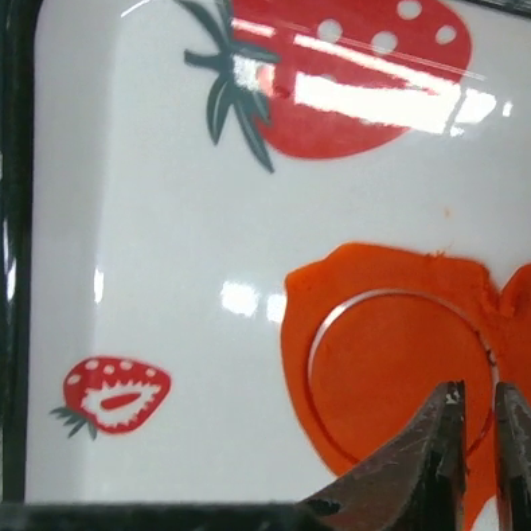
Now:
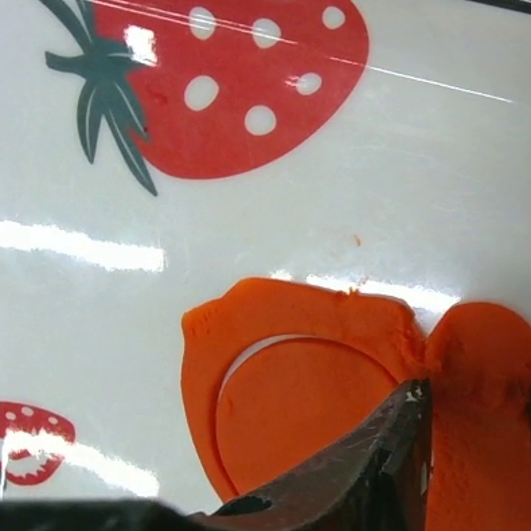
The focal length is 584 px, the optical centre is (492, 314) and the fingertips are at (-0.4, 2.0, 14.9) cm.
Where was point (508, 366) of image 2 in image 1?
out of view
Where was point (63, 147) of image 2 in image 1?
[191, 130]
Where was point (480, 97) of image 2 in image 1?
out of view
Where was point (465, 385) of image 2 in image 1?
[530, 330]
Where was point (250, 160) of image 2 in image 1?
[359, 145]
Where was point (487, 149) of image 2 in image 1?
out of view
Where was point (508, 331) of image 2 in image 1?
out of view
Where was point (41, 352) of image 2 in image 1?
[147, 310]
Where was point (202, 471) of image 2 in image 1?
[293, 414]
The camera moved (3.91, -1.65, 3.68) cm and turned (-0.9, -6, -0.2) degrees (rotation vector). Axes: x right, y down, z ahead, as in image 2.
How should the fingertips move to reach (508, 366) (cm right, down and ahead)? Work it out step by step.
In image 1: out of view, so can't triangulate
Estimated depth ≈ 14.7 cm
Right of the camera = (x - centre x) * depth / focal length = (508 - 492) * 14.7 / 584 = 0.4 cm
Down from the camera = (y - centre y) * depth / focal length = (366 - 314) * 14.7 / 584 = 1.3 cm
From the fingertips = (right, down, depth) - fingertips = (0.4, 1.3, 14.7) - (-0.4, 2.0, 14.9) = (0.8, -0.7, -0.2) cm
Between the fingers? yes
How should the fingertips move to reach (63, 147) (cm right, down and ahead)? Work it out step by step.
In image 1: (191, 130)
Lens distortion: small
Without the rotation = (191, 130) rotated by (0.9, 6, 0.2) degrees = (264, 128)
Parallax in x = 264 - 63 = 201 px
Pixels from centre = 264 - 492 = -228 px
Depth = (focal length * move right - pixels from centre * move ahead) / parallax = (584 * 3.91 - (-228) * 3.68) / 201 = (2283.44 - (-839.04)) / 201 = 3122.48 / 201 = 15.5 cm
Right of the camera ≈ -11.6 cm
Down from the camera ≈ -4.5 cm
From the fingertips = (right, down, depth) - fingertips = (-11.6, -4.5, 15.5) - (-0.4, 2.0, 14.9) = (-11.2, -6.5, 0.6) cm
Between the fingers? no
